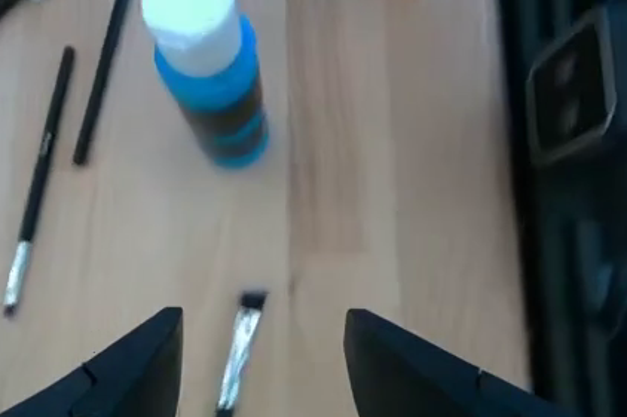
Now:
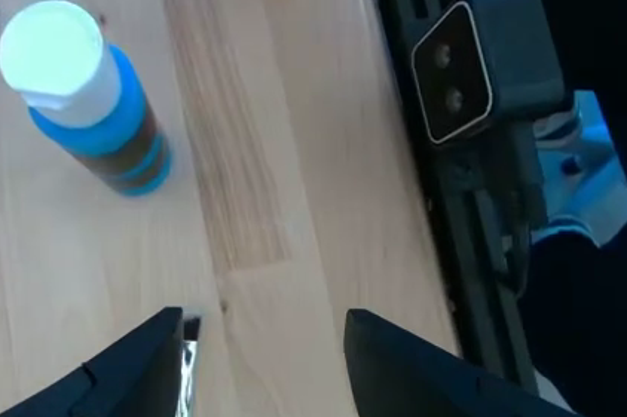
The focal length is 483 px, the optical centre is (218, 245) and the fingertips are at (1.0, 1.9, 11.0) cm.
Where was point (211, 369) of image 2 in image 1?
[268, 345]
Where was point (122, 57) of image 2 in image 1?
[245, 19]
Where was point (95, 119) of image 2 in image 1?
[212, 70]
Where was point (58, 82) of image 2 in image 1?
[189, 20]
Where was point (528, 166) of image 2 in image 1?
out of view
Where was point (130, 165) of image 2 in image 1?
[230, 129]
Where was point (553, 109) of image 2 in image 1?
out of view
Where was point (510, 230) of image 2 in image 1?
[611, 258]
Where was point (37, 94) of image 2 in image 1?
[167, 32]
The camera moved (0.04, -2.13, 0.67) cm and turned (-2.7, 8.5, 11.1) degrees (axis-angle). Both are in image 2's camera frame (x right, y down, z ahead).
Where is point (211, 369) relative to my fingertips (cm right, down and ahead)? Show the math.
Same point in image 1: (268, 345)
Lens distortion: small
Without the rotation = (268, 345) rotated by (2.7, -8.5, -11.1) degrees = (212, 317)
Parallax in y = 317 − 369 = -52 px
Pixels from centre = 317 − 245 = 72 px
Depth = (focal length × move down − pixels from centre × move ahead) / parallax = (483 × (-2.13) − 72 × 0.67) / (-52) = (-1028.79 − 48.24) / (-52) = -1077.03 / (-52) = 20.7 cm
Right of the camera = (x − centre x) × depth / focal length = (211 − 218) × 20.7 / 483 = -0.3 cm
Down from the camera = (y − centre y) × depth / focal length = (369 − 245) × 20.7 / 483 = 5.3 cm
Offset = (right, down, depth) − fingertips = (-0.3, 5.3, 20.7) − (1.0, 1.9, 11.0) = (-1.3, 3.4, 9.7) cm
Would the fingertips close on that exact spot? no
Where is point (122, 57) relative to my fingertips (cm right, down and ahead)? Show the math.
Same point in image 1: (245, 19)
Lens distortion: small
Without the rotation = (245, 19) rotated by (2.7, -8.5, -11.1) degrees = (126, -6)
Parallax in y = -6 − 57 = -63 px
Pixels from centre = -6 − 245 = -251 px
Depth = (focal length × move down − pixels from centre × move ahead) / parallax = (483 × (-2.13) − (-251) × 0.67) / (-63) = (-1028.79 − (-168.17)) / (-63) = -860.62 / (-63) = 13.7 cm
Right of the camera = (x − centre x) × depth / focal length = (122 − 218) × 13.7 / 483 = -2.7 cm
Down from the camera = (y − centre y) × depth / focal length = (57 − 245) × 13.7 / 483 = -5.3 cm
Offset = (right, down, depth) − fingertips = (-2.7, -5.3, 13.7) − (1.0, 1.9, 11.0) = (-3.7, -7.2, 2.7) cm
Would the fingertips close on that exact spot? no
